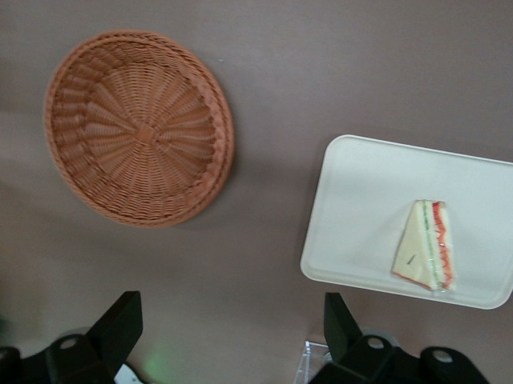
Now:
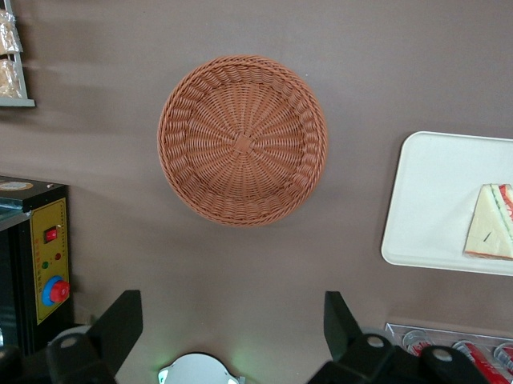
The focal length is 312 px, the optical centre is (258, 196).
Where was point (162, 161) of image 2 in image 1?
[50, 147]
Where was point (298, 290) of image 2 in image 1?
[212, 298]
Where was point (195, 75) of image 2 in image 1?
[83, 50]
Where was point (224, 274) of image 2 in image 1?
[133, 274]
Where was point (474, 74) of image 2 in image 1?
[410, 73]
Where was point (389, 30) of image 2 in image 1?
[315, 14]
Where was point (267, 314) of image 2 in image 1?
[179, 321]
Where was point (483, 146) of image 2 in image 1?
[418, 157]
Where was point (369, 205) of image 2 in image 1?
[290, 213]
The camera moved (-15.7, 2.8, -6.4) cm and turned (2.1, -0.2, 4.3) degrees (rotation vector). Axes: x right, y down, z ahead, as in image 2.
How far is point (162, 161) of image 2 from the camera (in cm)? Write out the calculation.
Same point in image 1: (50, 147)
Lens distortion: small
Without the rotation = (50, 147) rotated by (-2.1, 0.2, -4.3) degrees = (50, 174)
Parallax in x = 50 − 162 = -112 px
Pixels from centre = 50 − 258 = -208 px
Depth = (focal length × move right − pixels from centre × move ahead) / parallax = (312 × (-15.7) − (-208) × (-6.4)) / (-112) = (-4898.4 − 1331.2) / (-112) = -6229.6 / (-112) = 55.6 cm
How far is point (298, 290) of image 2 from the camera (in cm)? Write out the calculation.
Same point in image 1: (212, 298)
Lens distortion: small
Without the rotation = (212, 298) rotated by (-2.1, 0.2, -4.3) degrees = (221, 314)
Parallax in x = 221 − 298 = -77 px
Pixels from centre = 221 − 258 = -37 px
Depth = (focal length × move right − pixels from centre × move ahead) / parallax = (312 × (-15.7) − (-37) × (-6.4)) / (-77) = (-4898.4 − 236.8) / (-77) = -5135.2 / (-77) = 66.7 cm
